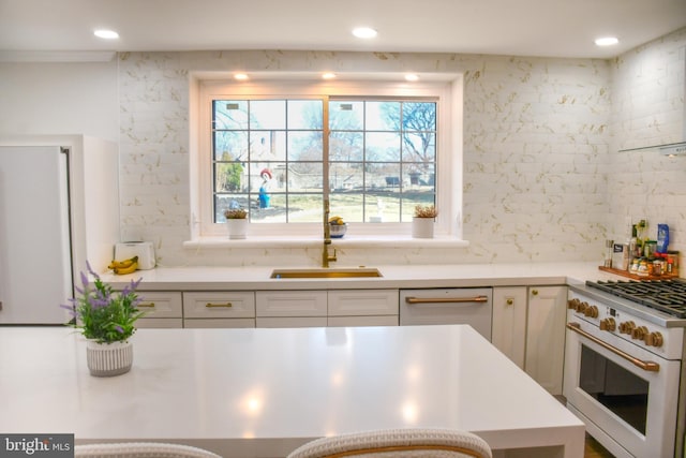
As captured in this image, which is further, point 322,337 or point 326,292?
point 326,292

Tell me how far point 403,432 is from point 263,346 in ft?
2.91

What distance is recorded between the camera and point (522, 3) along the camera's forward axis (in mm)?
2318

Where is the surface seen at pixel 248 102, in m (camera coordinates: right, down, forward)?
(-0.70, -0.94, 3.43)

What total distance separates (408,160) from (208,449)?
2869 millimetres

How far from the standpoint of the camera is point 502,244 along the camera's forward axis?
3.34 meters

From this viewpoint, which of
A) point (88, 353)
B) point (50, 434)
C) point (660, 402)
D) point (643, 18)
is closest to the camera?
point (50, 434)

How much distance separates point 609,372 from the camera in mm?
2314

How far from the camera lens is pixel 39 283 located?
265 cm

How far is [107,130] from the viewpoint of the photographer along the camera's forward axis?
126 inches

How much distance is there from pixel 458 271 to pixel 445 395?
6.25 feet

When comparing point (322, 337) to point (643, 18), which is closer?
point (322, 337)

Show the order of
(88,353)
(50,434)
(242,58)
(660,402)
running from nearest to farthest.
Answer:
(50,434)
(88,353)
(660,402)
(242,58)

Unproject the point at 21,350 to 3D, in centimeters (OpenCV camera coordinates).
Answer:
(-105, 40, 152)

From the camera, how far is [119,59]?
10.3 feet

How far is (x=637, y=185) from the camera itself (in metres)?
3.05

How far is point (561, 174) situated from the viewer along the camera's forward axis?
334 cm

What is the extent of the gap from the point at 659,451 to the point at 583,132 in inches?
84.8

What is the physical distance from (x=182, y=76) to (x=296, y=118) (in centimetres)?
83

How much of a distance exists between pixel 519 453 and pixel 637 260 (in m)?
2.05

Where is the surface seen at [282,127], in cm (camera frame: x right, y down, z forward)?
(-45, -76, 345)

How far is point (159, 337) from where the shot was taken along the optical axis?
1651 millimetres

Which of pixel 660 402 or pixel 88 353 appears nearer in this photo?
pixel 88 353
